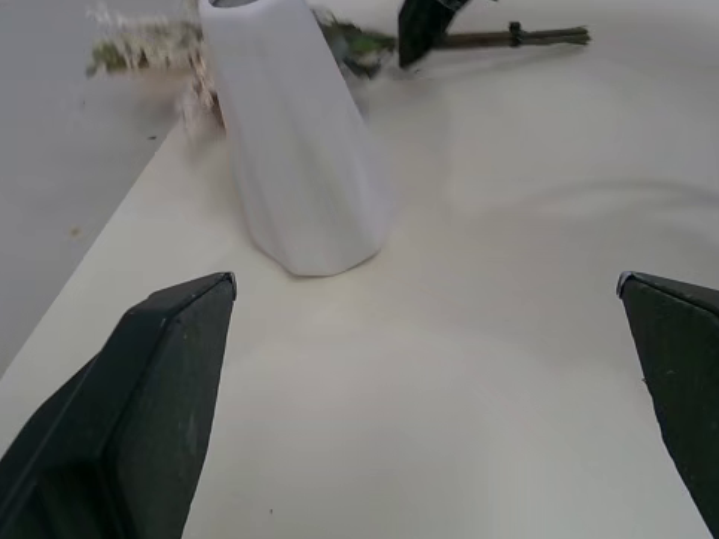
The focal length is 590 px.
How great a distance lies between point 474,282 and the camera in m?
0.305

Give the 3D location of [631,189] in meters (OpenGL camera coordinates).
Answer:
(0.152, 0.044, -0.321)

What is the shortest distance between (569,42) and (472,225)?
0.630 feet

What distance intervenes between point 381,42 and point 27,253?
29.5 centimetres

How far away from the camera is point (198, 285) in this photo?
94 mm

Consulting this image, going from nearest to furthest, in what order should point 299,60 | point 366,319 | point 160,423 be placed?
1. point 160,423
2. point 299,60
3. point 366,319

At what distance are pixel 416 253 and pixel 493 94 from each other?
0.487ft

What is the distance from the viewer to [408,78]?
43.3cm

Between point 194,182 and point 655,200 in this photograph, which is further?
point 194,182

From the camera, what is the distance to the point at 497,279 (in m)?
0.303

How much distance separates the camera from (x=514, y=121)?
0.379 meters

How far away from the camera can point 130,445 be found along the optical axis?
6.3 cm

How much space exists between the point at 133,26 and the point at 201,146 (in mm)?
94

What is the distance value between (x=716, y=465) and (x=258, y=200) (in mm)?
264

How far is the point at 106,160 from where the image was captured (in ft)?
1.491

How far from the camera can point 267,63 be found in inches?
9.64

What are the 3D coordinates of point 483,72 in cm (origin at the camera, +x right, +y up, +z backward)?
(9.0, 14.4, -42.0)

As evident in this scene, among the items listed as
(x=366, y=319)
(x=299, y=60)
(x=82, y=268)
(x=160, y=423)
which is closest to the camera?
(x=160, y=423)

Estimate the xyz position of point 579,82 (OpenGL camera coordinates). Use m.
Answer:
(0.150, 0.127, -0.390)

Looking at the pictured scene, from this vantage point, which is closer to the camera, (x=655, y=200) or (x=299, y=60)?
(x=299, y=60)

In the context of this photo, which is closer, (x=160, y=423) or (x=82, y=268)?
(x=160, y=423)

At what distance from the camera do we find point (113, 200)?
42.0 cm

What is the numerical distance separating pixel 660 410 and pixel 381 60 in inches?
15.71
